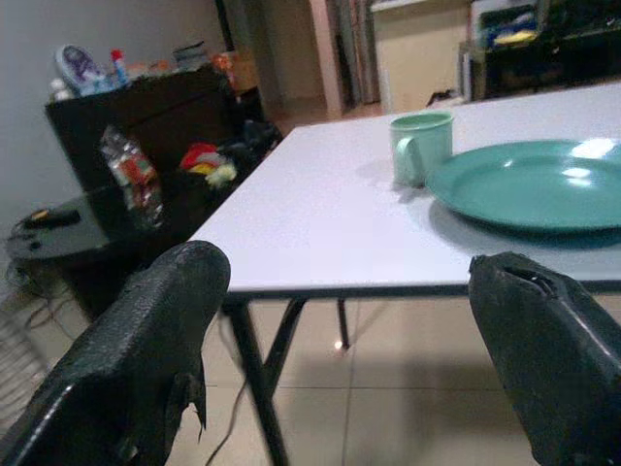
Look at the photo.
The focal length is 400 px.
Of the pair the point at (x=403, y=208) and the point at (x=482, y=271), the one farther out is the point at (x=403, y=208).
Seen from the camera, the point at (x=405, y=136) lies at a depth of 44.8cm.
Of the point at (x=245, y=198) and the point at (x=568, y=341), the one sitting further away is the point at (x=245, y=198).
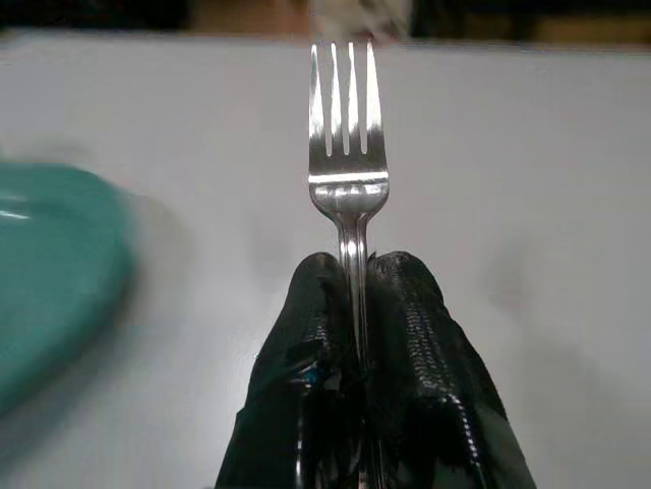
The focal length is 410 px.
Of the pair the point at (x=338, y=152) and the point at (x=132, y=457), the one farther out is the point at (x=132, y=457).
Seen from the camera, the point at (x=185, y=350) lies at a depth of 20.6cm.
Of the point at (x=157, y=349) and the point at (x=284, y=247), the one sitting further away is the point at (x=284, y=247).
